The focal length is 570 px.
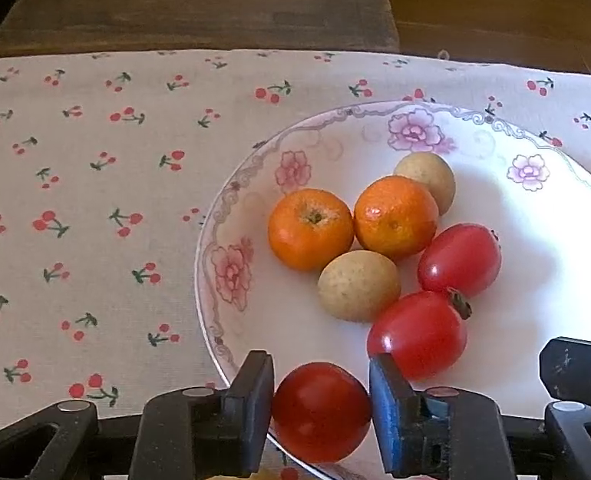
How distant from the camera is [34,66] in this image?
12.46 inches

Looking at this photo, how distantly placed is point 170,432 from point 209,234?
0.408ft

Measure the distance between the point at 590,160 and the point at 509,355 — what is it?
14.5 cm

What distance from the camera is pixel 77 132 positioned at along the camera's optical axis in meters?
0.286

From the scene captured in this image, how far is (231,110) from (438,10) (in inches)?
25.88

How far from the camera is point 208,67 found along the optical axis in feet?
1.027

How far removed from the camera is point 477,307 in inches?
8.92

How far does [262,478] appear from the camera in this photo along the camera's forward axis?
16.9 cm

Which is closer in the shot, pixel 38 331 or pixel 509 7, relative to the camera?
pixel 38 331

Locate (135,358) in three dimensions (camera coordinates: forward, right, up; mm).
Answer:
(213, -62, -45)

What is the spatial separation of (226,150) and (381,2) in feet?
0.589

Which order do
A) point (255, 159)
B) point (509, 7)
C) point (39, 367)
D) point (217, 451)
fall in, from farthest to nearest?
point (509, 7) → point (255, 159) → point (39, 367) → point (217, 451)

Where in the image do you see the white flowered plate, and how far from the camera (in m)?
(575, 207), 0.238 m

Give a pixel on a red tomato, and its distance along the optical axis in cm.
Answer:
[321, 412], 14.1 cm

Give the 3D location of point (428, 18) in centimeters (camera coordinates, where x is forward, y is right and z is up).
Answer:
(81.5, 20.0, 33.7)

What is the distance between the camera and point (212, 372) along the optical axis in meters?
0.211

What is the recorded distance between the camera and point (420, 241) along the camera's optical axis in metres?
0.220

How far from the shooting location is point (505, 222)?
0.251 meters

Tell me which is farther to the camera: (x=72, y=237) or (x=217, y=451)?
(x=72, y=237)
